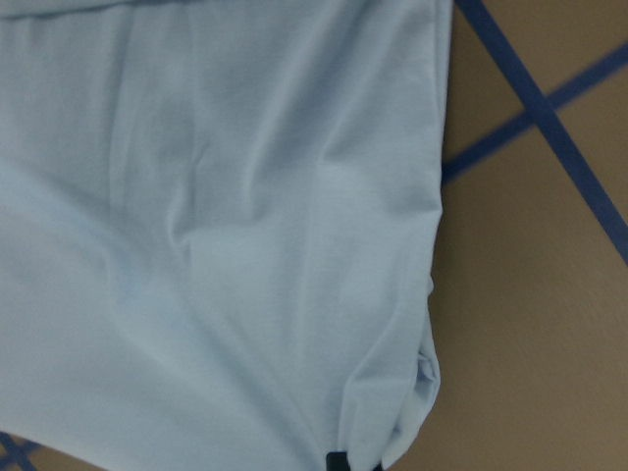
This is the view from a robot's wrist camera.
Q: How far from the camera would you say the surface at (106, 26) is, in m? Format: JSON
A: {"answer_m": 0.232}
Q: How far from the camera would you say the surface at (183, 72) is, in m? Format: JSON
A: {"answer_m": 0.234}
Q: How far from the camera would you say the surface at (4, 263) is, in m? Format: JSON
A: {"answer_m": 0.270}
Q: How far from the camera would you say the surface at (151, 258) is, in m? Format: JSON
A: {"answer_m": 0.252}
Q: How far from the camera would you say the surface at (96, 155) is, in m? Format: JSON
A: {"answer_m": 0.249}
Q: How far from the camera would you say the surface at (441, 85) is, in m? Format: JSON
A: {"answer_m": 0.215}
